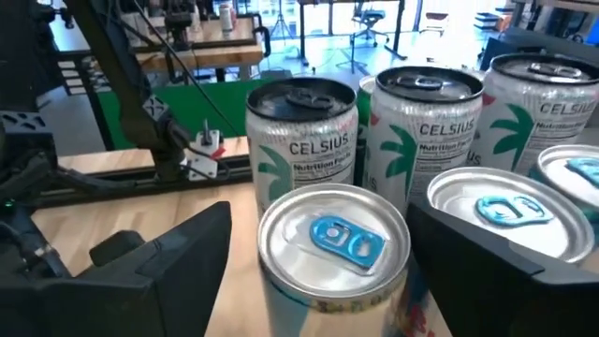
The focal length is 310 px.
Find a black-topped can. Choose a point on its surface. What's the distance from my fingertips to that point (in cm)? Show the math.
Where the fingertips would meet: at (327, 221), depth ≈ 10.9 cm
Black-topped can: at (302, 111), depth ≈ 14.3 cm
Ahead = object depth - fingertip depth = 14.3 - 10.9 = 3.4 cm
Right of the fingertips ≈ -0.8 cm
Down from the fingertips ≈ -4.6 cm
Straight-line distance = sqrt(ahead^2 + right^2 + down^2) = sqrt(3.4^2 + (-0.8)^2 + (-4.6)^2) = 5.8 cm
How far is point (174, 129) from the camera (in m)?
0.514
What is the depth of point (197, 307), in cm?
7.8
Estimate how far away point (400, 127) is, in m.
0.151
